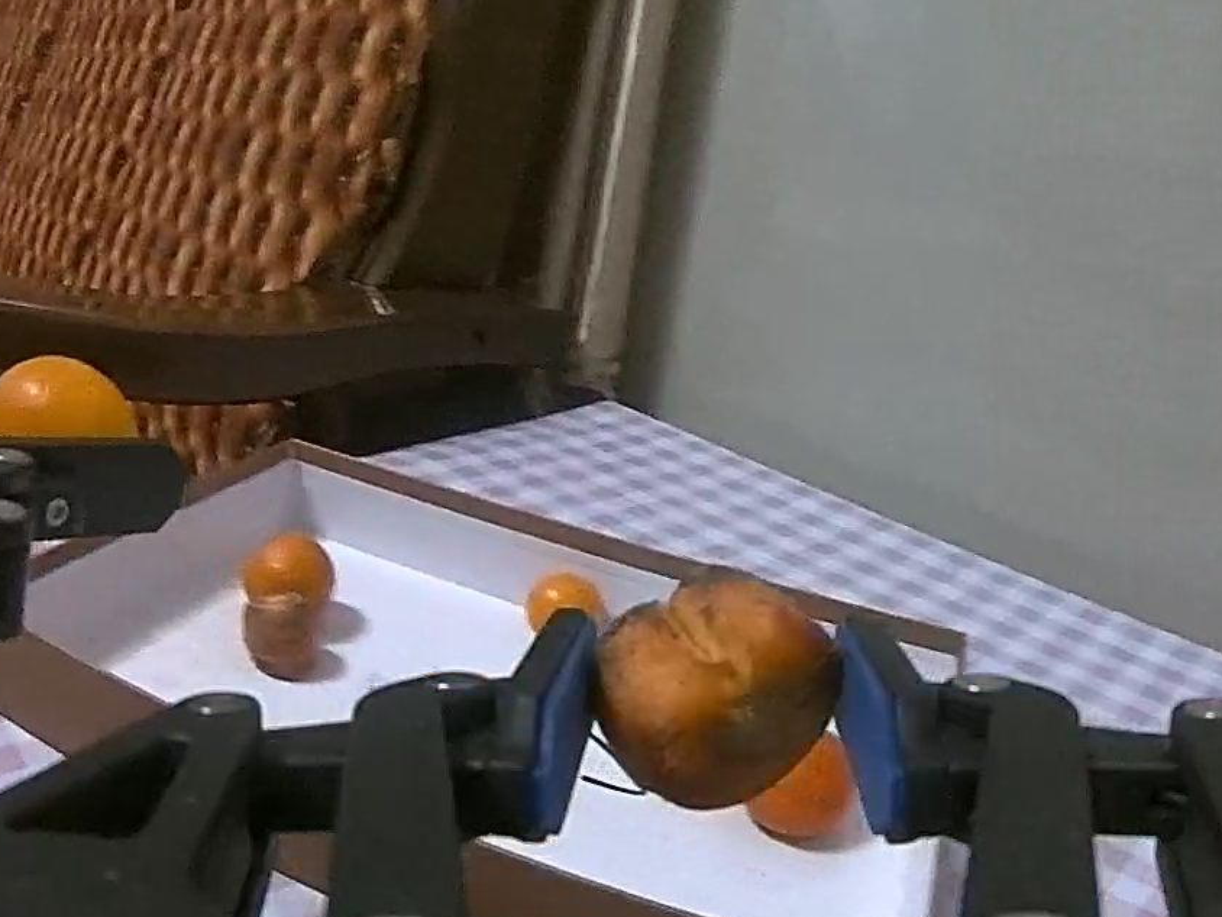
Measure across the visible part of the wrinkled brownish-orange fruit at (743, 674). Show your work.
Physical span ≈ 3.1 cm
Edge pixels: (611, 751), (824, 628)
Span in pixels = √((824 − 611)² + (751 − 628)²) = 246 px
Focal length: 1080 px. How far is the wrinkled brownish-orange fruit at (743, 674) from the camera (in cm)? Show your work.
Depth = focal length × physical span ÷ span in pixels = 1080 × 3.1 ÷ 246 = 13.6 cm
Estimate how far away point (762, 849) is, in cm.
33.9
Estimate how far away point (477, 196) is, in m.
0.75
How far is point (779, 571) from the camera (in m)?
0.57
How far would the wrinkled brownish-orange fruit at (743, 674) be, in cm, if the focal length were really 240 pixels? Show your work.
Depth = focal length × physical span ÷ span in pixels = 240 × 3.1 ÷ 246 = 3.0 cm
